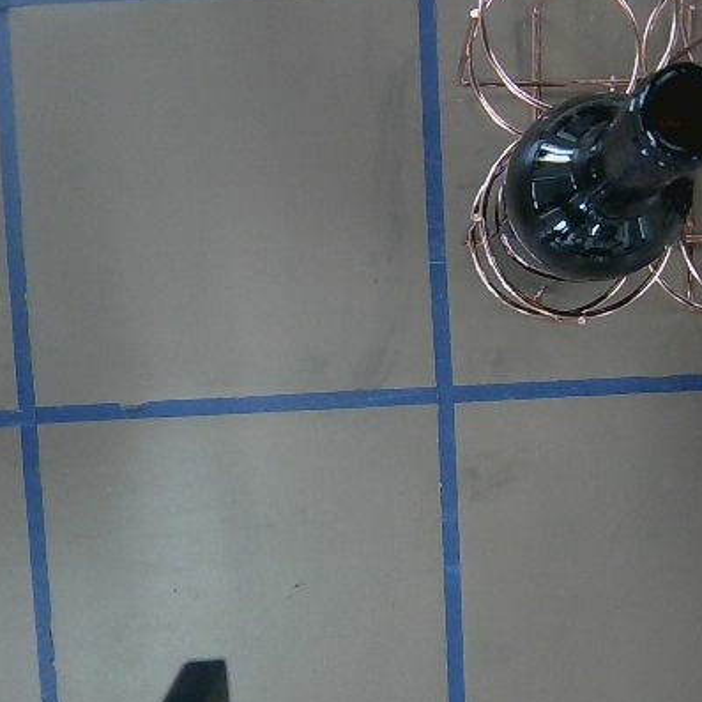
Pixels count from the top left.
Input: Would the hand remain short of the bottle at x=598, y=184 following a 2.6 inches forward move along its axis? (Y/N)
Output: Y.
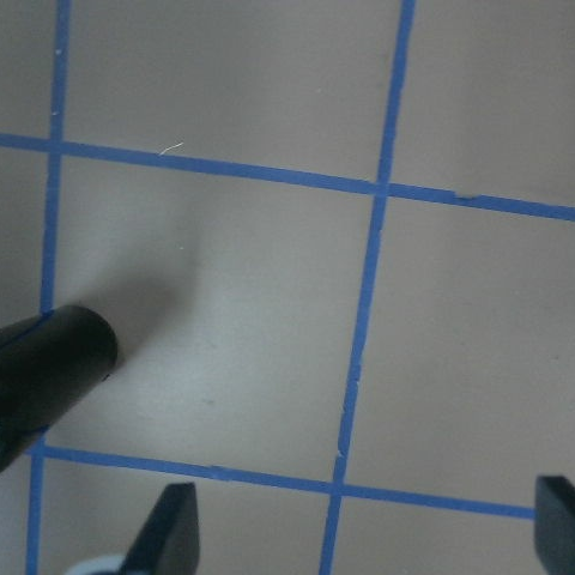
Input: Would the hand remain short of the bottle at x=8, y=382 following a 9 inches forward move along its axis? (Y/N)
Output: N.
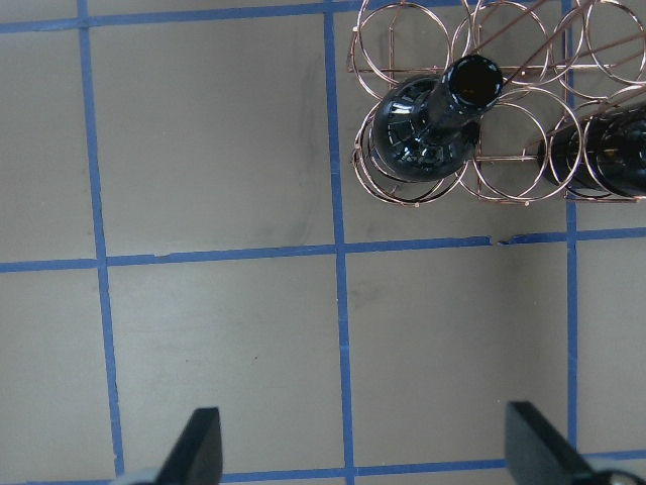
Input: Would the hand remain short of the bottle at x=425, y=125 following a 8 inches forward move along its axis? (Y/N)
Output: N.
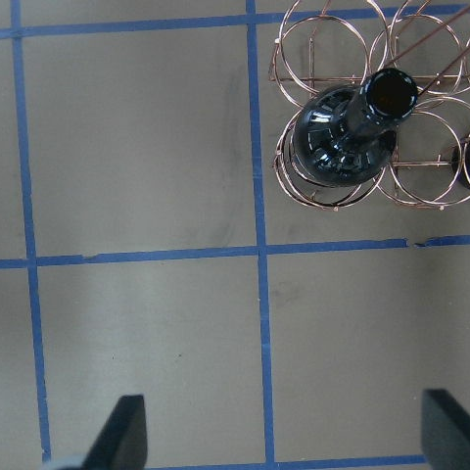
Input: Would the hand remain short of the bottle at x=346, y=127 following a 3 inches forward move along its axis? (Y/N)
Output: Y.
